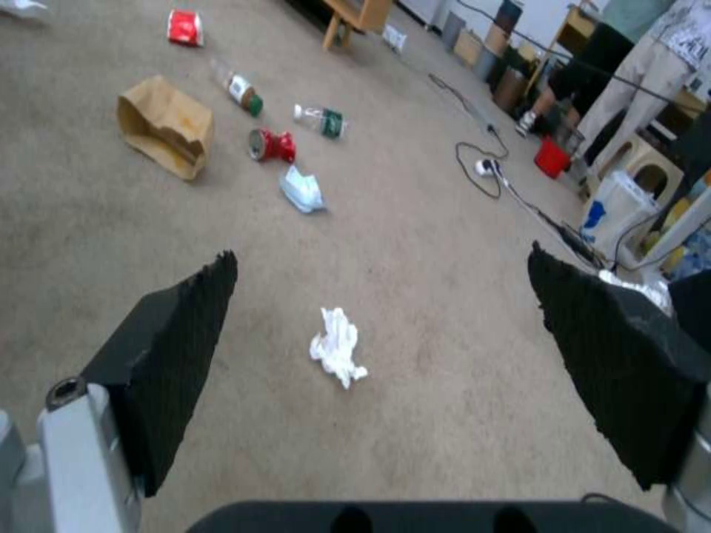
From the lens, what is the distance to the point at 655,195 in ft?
7.380

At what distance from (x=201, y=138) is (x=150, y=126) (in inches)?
4.14

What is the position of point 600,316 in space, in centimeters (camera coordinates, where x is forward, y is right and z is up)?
(9.3, 6.3, -1.0)

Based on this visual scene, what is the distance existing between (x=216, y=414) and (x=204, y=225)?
11.73 inches

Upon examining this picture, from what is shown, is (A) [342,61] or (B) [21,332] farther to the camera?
(A) [342,61]

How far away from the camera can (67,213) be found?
21.77 inches

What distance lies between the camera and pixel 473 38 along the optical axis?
3888mm

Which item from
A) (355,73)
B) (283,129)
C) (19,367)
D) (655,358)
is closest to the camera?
(655,358)

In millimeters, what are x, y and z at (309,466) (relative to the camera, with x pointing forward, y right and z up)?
(499, -66, -210)

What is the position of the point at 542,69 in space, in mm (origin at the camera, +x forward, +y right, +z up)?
(3287, 1703, 1347)

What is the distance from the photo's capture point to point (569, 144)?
2.366 metres

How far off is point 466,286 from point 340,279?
1.388ft

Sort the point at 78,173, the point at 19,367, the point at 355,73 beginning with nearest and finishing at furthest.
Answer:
the point at 19,367 < the point at 78,173 < the point at 355,73

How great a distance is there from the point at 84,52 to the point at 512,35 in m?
4.021

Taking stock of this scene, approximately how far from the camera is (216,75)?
3.281ft

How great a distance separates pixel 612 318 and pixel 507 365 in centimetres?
86.0

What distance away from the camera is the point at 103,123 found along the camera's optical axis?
27.88 inches

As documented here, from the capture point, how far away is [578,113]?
2955 millimetres

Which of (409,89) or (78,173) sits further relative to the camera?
(409,89)

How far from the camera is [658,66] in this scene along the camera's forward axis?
7.833 ft

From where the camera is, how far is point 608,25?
2627 millimetres

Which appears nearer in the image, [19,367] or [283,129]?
[19,367]

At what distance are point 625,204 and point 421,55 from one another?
172.4 cm
